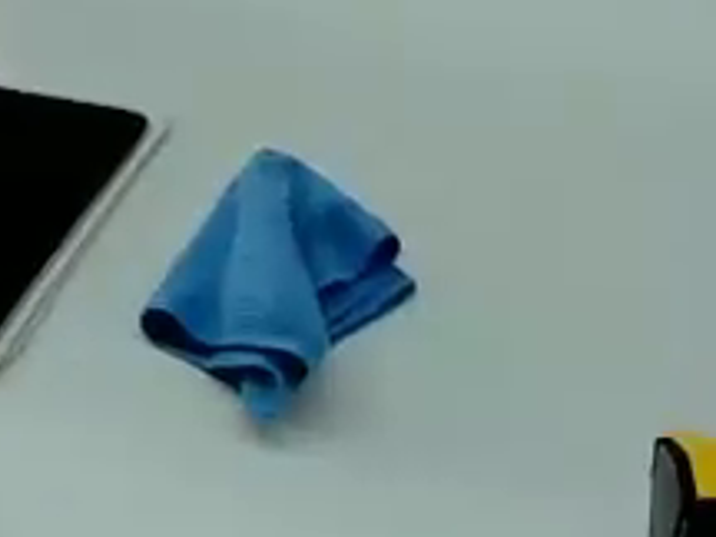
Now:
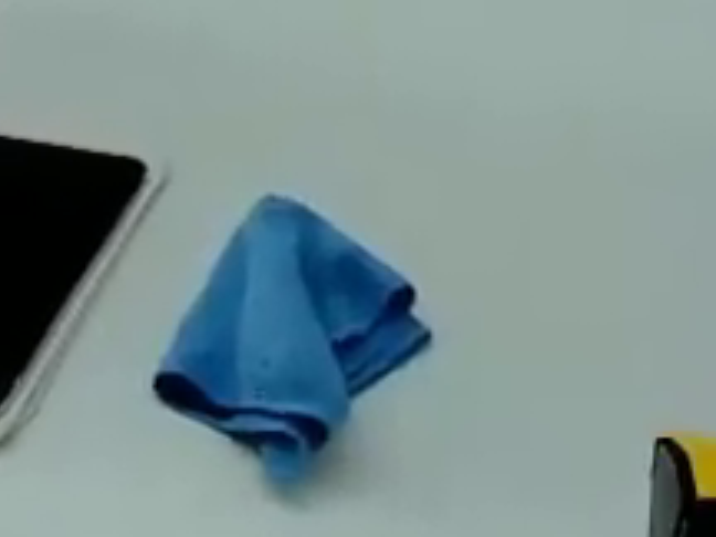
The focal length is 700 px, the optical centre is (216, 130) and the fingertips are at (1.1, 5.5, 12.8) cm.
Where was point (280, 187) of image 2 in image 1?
[276, 142]
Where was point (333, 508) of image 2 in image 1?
[312, 449]
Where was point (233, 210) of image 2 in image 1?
[230, 162]
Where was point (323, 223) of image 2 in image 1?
[315, 176]
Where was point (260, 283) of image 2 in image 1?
[249, 230]
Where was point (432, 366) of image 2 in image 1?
[418, 316]
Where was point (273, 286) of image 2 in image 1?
[262, 233]
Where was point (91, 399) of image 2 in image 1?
[79, 335]
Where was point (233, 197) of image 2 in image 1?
[231, 150]
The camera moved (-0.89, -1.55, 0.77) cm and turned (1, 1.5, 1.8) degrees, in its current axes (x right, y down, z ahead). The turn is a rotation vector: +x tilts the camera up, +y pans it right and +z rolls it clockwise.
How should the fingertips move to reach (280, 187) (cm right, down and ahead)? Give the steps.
In image 1: (276, 142)
Lens distortion: small
Without the rotation = (276, 142) rotated by (-1, -1.5, -1.8) degrees = (258, 153)
Disparity in y = 153 - 187 = -34 px
Pixels from centre = 153 - 130 = 23 px
Depth = (focal length · move down - pixels from centre · move ahead) / disparity = (700 · (-1.55) - 23 · 0.77) / (-34) = (-1085 - 17.71) / (-34) = -1102.71 / (-34) = 32.4 cm
Right of the camera = (x - centre x) · depth / focal length = (280 - 216) · 32.4 / 700 = 3.0 cm
Down from the camera = (y - centre y) · depth / focal length = (187 - 130) · 32.4 / 700 = 2.6 cm
From the fingertips = (right, down, depth) - fingertips = (3.0, 2.6, 32.4) - (1.1, 5.5, 12.8) = (1.9, -2.9, 19.6) cm
Would closing now pinch that exact spot? no
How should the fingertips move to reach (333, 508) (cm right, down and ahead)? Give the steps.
In image 1: (312, 449)
Lens distortion: too large to triangulate
Depth by eye ≈ 19.6 cm
Right of the camera ≈ 3.7 cm
Down from the camera ≈ 12.0 cm
From the fingertips = (right, down, depth) - fingertips = (3.7, 12.0, 19.6) - (1.1, 5.5, 12.8) = (2.6, 6.5, 6.8) cm
Would closing now pinch that exact spot? no
